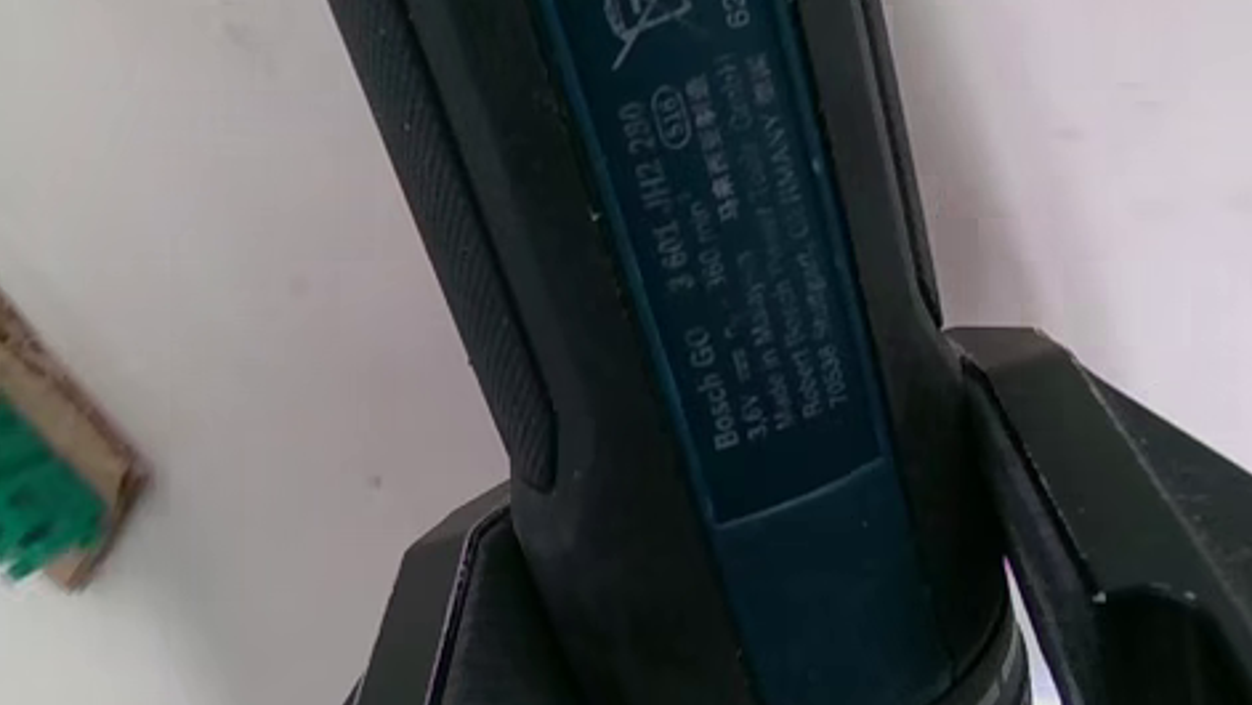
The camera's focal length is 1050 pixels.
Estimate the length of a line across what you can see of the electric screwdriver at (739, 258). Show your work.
Real size ≈ 3.1 cm
Endpoints: (469, 355), (915, 196)
Size in the image = sqrt((915 - 469)^2 + (355 - 196)^2) = 473 px
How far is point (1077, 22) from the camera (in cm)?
9.8
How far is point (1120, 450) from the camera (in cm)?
6.7
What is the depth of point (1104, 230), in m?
0.10
